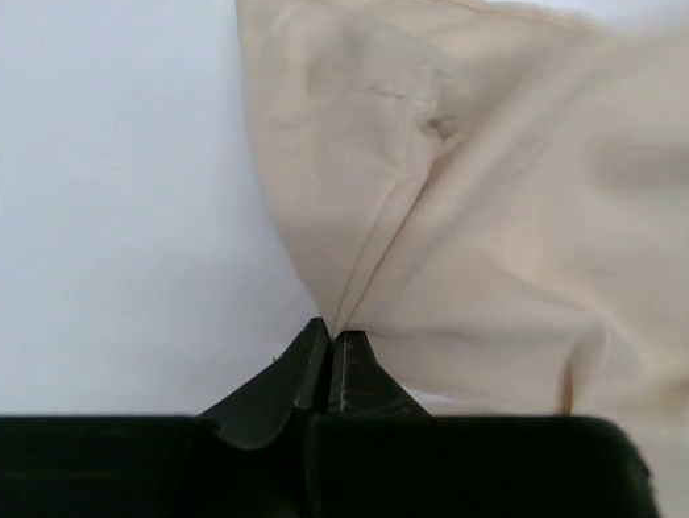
how far is the point at <215, 190> from the point at <42, 324> in real life

Approx. 13.6 centimetres

Give me the range from the camera to the point at <183, 65>.

Approx. 28.4 centimetres

How far is it from the point at <688, 165> over to the point at <456, 25>?

Approx. 12.4 centimetres

